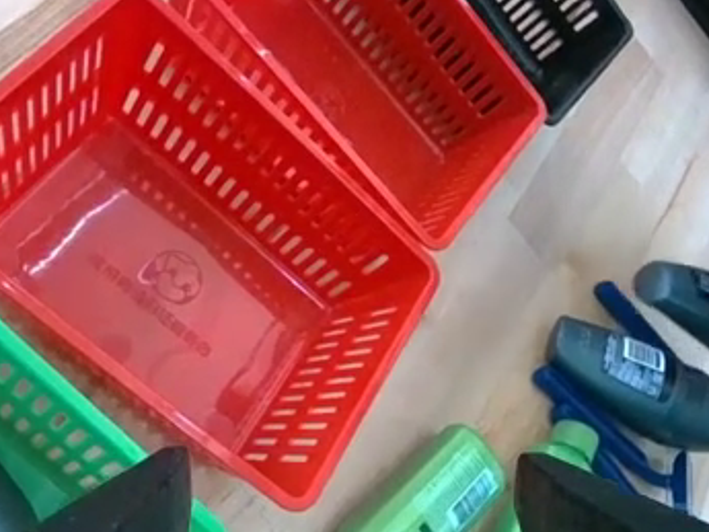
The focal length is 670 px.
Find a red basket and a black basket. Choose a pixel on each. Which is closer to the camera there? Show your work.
Red basket: at (122, 192), depth ≈ 26.2 cm
Black basket: at (562, 27), depth ≈ 37.7 cm
Compare the depths: 26.2 < 37.7
Closer to the camera: red basket
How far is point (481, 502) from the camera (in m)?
0.283
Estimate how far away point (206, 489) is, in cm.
25.5
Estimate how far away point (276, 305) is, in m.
0.284
